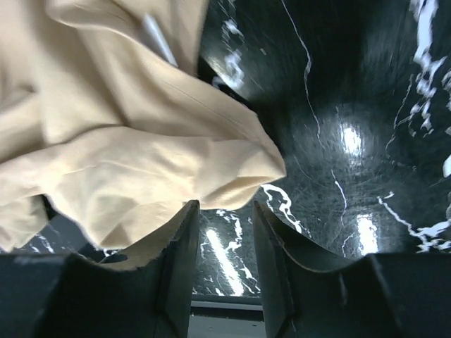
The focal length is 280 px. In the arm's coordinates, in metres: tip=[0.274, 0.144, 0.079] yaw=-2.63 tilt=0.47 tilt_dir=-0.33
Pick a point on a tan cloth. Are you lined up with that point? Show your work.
Tan cloth: at (111, 132)
Where the gripper would land: (245, 171)
Gap right in the image ≈ -0.106 m
Gap up in the image ≈ 0.015 m
Image right, in the arm's axes = (cos(yaw), sin(yaw)) = (cos(-2.63), sin(-2.63)) = (-0.872, -0.490)
Image up, in the arm's axes = (-sin(yaw), cos(yaw)) = (0.490, -0.872)
Move = gap right * image right + gap up * image up = -0.106 * (-0.872, -0.490) + 0.015 * (0.490, -0.872) = (0.100, 0.039) m
Goal = tip + move = (0.274, 0.144) + (0.100, 0.039) = (0.374, 0.183) m
Length of the move = sqrt(0.100^2 + 0.039^2) = 0.107 m
Lined up (within 0.02 m)? 0.107 >= 0.02, so no
